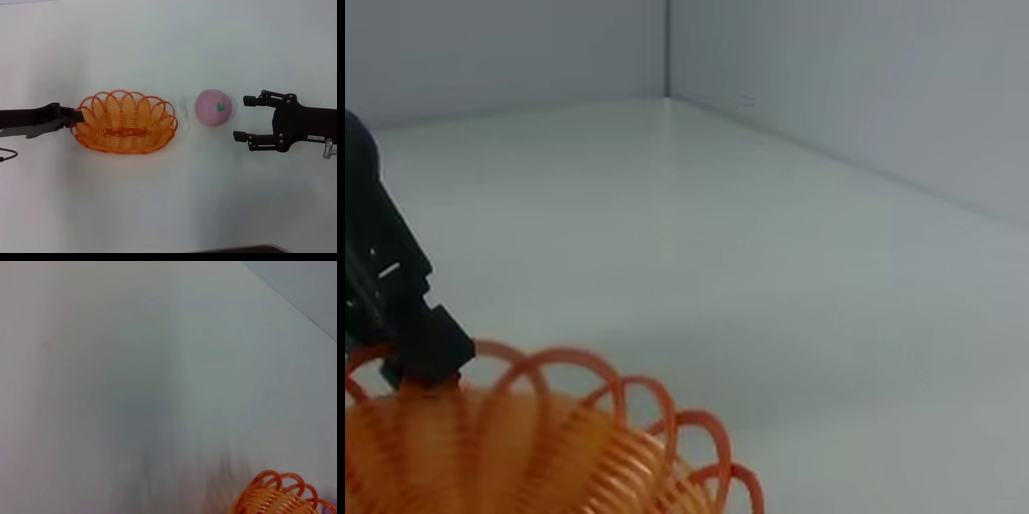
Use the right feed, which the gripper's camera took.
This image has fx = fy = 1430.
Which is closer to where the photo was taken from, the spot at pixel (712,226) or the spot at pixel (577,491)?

the spot at pixel (577,491)

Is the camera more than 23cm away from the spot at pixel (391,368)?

yep

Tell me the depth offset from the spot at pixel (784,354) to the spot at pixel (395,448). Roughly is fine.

approx. -14cm

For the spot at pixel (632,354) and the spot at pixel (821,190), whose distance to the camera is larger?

the spot at pixel (821,190)

